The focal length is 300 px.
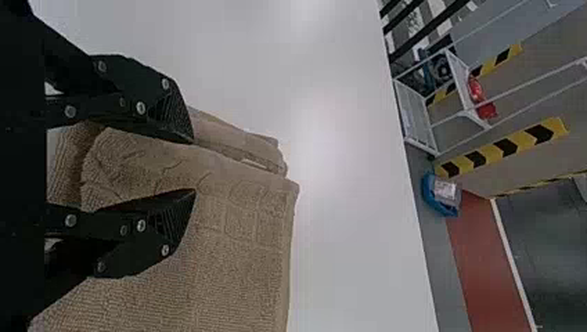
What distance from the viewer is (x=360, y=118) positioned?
497 mm

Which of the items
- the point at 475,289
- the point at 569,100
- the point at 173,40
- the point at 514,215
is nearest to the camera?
the point at 173,40

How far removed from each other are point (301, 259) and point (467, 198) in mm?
2566

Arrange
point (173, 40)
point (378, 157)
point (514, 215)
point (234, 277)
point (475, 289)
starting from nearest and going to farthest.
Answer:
point (234, 277), point (173, 40), point (378, 157), point (475, 289), point (514, 215)

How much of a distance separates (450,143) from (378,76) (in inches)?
75.64

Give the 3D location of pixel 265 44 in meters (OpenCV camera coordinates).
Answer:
(-0.048, -0.176, 0.439)

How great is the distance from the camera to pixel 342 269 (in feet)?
1.16

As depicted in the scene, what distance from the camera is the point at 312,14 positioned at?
55.3 centimetres

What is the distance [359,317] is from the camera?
1.109 feet

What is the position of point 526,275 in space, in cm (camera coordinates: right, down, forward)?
(197.0, 95.9, 256.4)

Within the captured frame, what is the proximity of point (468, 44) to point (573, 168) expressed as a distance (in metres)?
1.17

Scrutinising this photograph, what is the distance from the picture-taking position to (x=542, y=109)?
1798mm

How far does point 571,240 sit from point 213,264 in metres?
4.92

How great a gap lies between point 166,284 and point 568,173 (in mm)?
2876

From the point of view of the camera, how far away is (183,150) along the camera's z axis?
10.28 inches

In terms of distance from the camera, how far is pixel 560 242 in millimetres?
3413

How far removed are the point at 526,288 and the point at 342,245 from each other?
116.32 inches

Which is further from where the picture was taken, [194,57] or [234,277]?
[194,57]

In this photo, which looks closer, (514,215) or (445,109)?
(445,109)

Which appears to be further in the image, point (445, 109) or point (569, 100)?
point (445, 109)

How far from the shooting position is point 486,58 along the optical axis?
218.3 centimetres

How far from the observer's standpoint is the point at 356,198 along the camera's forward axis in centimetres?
41.4

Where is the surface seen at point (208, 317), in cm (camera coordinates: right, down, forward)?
(-7.1, 12.1, 23.7)
